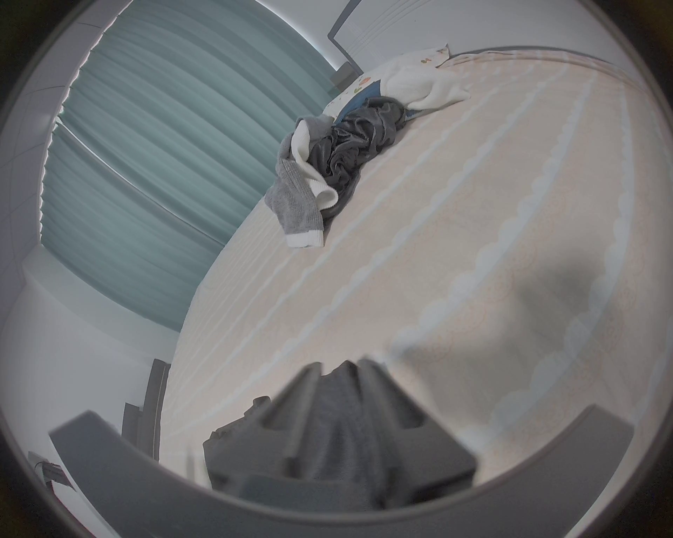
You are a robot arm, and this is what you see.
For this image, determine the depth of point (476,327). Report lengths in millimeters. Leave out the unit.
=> 92
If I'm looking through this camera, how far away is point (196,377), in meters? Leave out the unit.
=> 0.381
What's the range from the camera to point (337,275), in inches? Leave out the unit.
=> 8.0
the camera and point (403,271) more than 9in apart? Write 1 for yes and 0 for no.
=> 0
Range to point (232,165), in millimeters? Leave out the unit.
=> 1160
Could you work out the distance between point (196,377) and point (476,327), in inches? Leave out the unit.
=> 24.3
